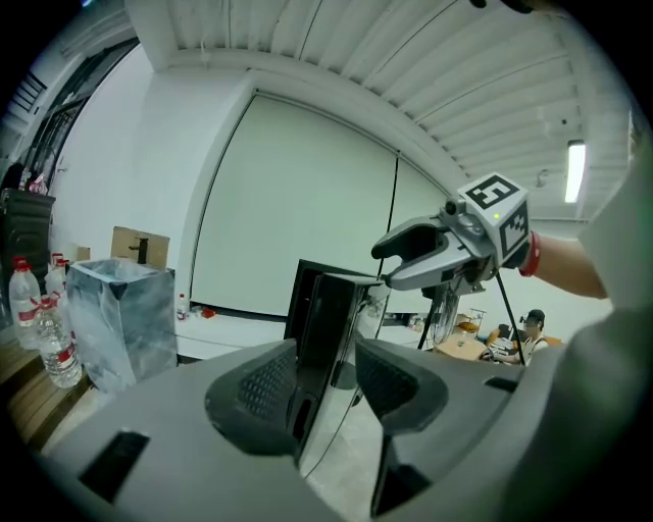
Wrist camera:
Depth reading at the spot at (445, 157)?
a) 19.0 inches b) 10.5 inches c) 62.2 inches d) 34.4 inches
c) 62.2 inches
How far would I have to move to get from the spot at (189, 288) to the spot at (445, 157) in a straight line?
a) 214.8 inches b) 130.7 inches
b) 130.7 inches
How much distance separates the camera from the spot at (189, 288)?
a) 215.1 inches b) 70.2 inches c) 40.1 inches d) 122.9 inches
c) 40.1 inches
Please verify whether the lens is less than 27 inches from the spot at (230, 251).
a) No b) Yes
a) No
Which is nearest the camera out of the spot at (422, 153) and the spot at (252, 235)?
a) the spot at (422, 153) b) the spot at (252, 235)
b) the spot at (252, 235)
